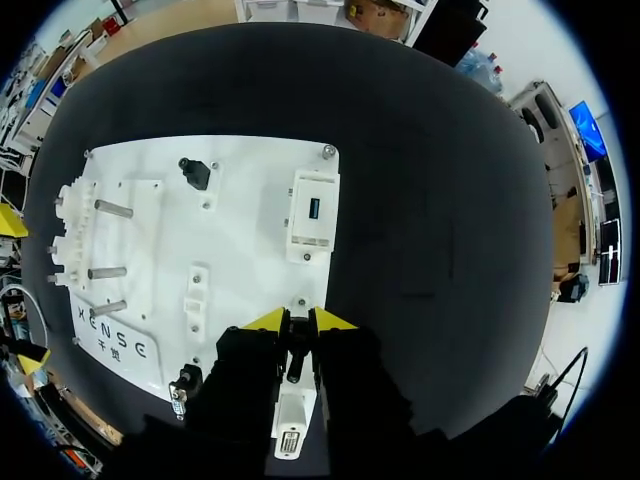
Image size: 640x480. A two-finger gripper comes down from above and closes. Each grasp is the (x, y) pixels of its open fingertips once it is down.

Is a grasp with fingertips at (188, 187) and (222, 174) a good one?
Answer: Yes

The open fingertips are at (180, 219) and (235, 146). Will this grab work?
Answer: Yes

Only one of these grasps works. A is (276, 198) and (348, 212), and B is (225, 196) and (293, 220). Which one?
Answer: A

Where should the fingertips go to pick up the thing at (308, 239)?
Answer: [[274, 209], [348, 219]]

